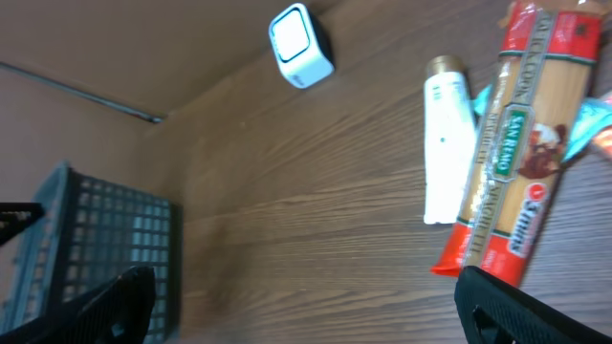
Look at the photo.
Relative to the gripper, the long packet at (x=549, y=51) is on the right.
Projected onto the approach axis, the distance from the fingertips to the long packet at (x=549, y=51) comes to 0.252 m.
In the camera picture, the vertical way to aim at the long packet at (x=549, y=51) is up.
